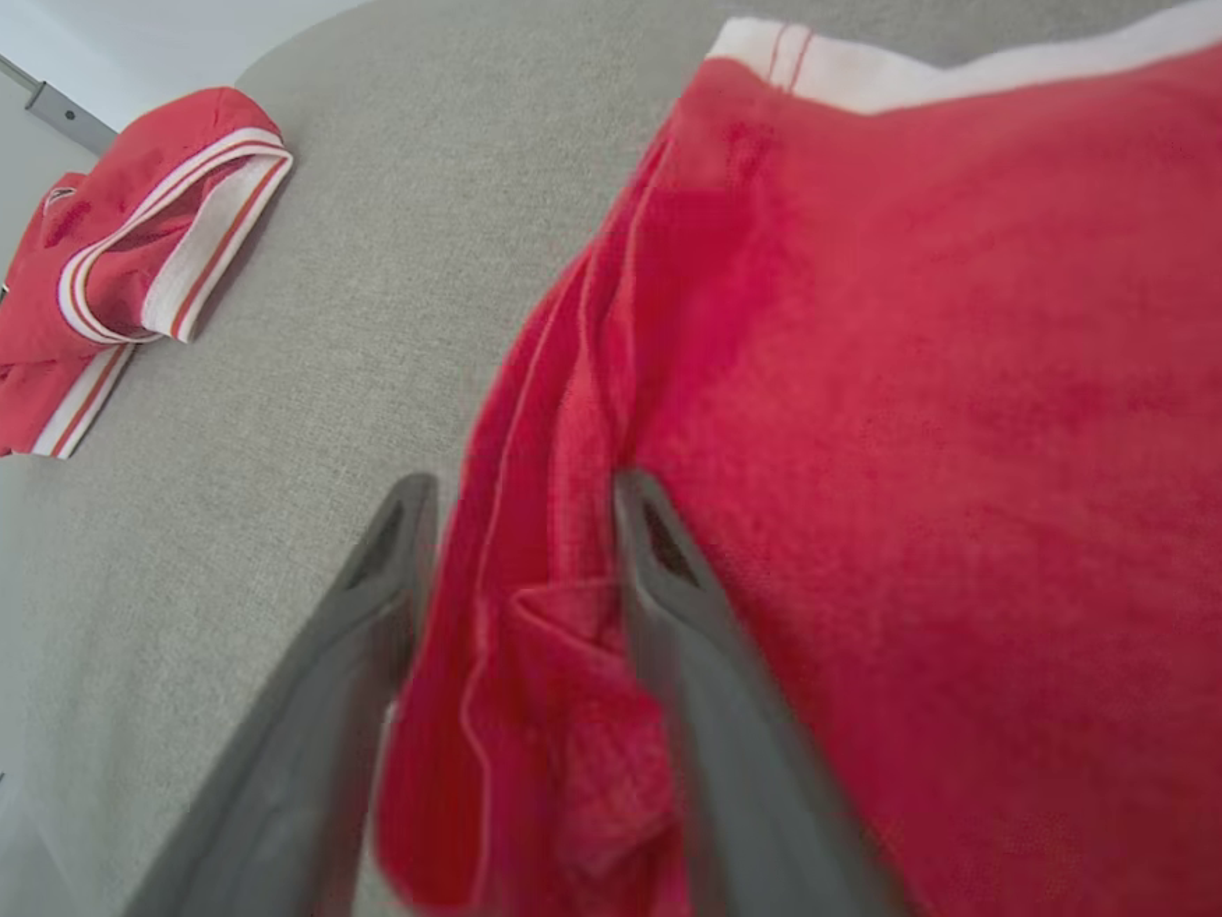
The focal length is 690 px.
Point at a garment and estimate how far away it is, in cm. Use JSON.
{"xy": [140, 224], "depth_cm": 32.4}
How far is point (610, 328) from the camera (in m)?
0.130
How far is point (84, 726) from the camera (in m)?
0.274
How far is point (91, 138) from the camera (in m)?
0.931
